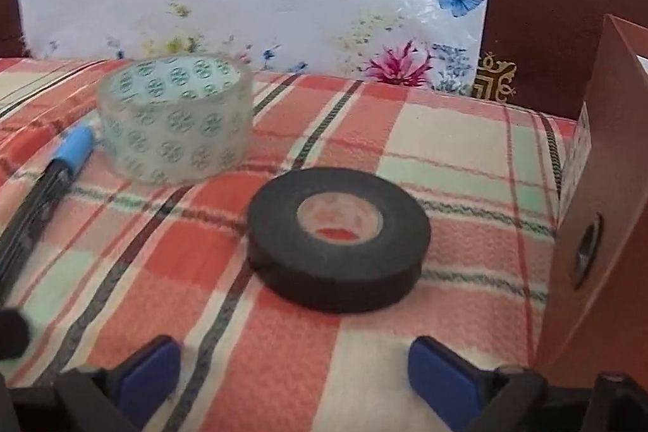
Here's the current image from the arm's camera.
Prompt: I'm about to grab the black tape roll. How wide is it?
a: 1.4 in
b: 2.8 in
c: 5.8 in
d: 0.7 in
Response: b

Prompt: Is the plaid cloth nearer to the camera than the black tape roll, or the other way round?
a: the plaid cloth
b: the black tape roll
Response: a

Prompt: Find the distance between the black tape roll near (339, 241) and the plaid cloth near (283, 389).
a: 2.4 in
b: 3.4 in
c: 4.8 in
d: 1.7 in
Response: a

